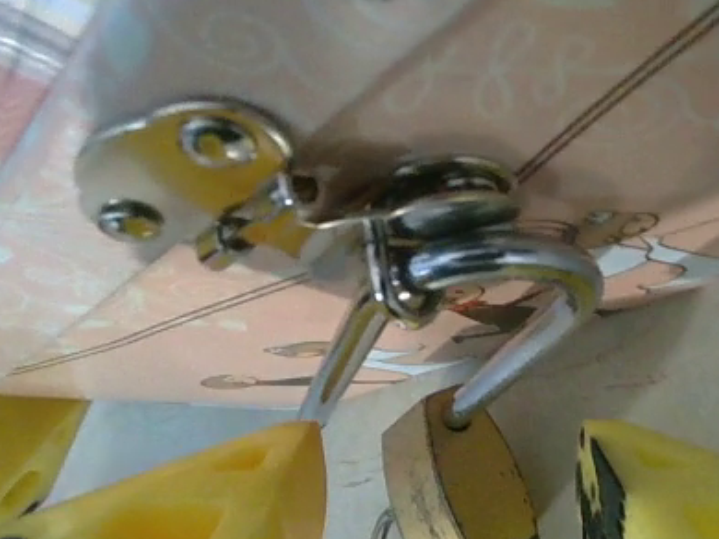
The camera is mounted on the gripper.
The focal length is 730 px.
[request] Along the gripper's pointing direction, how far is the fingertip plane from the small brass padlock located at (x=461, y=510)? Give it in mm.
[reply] about 7 millimetres
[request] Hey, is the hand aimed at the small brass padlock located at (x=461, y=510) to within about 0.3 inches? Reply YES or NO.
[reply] NO
